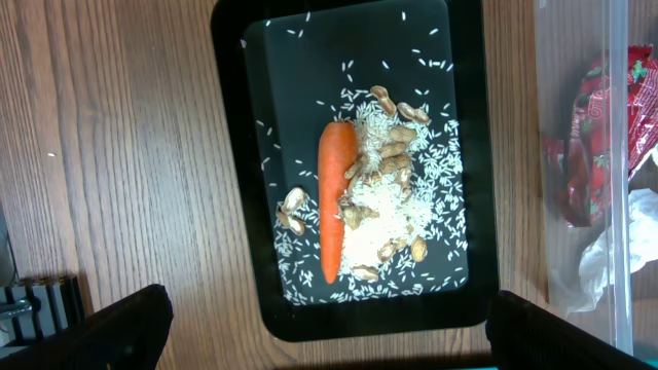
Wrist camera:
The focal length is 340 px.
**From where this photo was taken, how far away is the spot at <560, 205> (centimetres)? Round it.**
Somewhere near 26 centimetres.

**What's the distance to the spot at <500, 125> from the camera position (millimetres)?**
The spot at <500, 125> sits about 273 millimetres away.

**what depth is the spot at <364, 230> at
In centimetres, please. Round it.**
The camera is 28 centimetres from the spot at <364, 230>.

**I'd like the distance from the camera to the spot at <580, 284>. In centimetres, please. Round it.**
Its depth is about 28 centimetres.

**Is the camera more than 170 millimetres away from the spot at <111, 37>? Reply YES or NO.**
YES

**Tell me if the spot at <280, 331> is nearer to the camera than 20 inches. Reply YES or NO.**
YES

